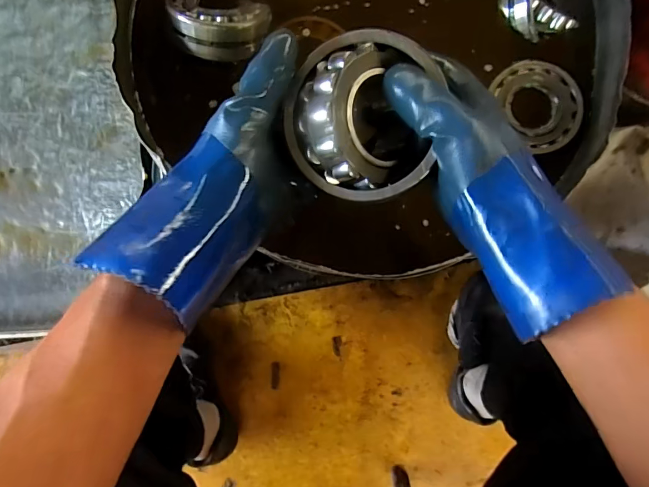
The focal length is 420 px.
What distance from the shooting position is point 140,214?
25.6 cm

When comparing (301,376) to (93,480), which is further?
(301,376)

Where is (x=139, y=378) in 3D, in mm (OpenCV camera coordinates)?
(-114, 84, 260)

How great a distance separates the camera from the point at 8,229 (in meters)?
0.695

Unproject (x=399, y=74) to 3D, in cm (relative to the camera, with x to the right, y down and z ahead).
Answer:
(5.1, -11.5, 28.1)

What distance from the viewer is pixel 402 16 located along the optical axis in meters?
0.515

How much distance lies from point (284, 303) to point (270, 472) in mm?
321

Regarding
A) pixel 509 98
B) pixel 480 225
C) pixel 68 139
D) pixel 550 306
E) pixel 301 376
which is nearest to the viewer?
pixel 550 306

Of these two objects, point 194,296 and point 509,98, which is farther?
point 509,98

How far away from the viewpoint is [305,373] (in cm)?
80.6

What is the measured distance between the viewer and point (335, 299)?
2.677 feet

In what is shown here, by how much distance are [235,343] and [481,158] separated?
659 millimetres

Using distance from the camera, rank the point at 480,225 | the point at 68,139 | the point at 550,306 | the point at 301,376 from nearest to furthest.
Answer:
the point at 550,306, the point at 480,225, the point at 68,139, the point at 301,376

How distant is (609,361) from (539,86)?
14.17 inches

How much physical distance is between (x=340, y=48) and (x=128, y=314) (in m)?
0.223

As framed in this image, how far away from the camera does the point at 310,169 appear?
0.984ft

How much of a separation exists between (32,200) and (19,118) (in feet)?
0.466

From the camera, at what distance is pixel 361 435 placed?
0.800 metres

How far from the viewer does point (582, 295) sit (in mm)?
225

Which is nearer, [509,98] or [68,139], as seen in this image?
[509,98]

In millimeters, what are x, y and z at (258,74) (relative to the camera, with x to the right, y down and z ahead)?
(-42, -108, 268)

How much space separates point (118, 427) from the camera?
0.253 meters

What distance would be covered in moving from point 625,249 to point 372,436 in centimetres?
57.1
